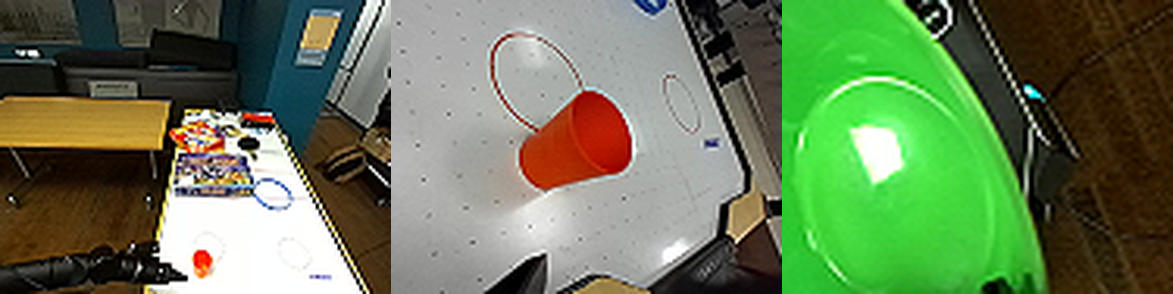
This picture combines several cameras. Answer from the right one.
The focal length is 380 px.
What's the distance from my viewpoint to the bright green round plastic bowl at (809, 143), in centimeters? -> 18.9 centimeters
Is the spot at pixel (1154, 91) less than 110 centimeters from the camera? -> yes
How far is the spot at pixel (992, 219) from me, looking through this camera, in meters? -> 0.158 meters
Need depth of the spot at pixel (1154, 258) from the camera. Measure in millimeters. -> 782 millimeters
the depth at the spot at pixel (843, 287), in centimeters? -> 19.1 centimeters
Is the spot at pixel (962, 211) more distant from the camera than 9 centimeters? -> yes
